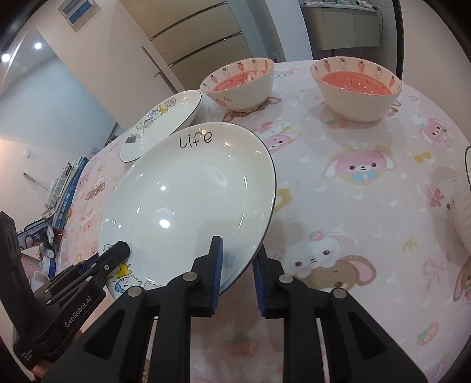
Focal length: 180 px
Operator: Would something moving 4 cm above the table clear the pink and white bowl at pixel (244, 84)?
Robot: No.
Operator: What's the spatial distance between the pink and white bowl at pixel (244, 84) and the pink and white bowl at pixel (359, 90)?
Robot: Approx. 17.2 cm.
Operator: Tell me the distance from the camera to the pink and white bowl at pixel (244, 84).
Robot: Approx. 19.9 cm.
